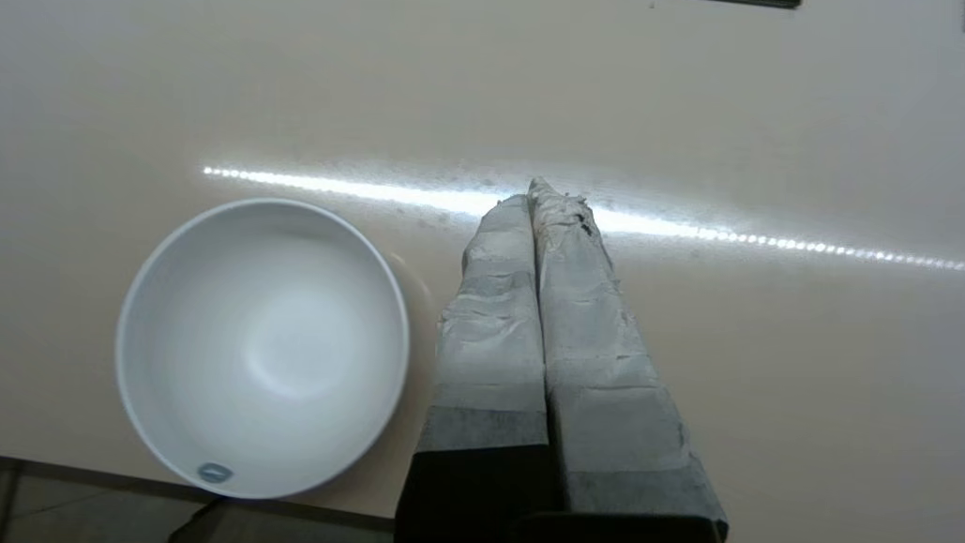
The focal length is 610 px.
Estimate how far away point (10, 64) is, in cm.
31.8
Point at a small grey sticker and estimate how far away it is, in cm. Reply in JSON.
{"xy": [215, 474], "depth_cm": 23.4}
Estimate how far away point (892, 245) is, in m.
0.29
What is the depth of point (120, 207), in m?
0.30
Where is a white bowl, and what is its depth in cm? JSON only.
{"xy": [261, 326], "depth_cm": 28.5}
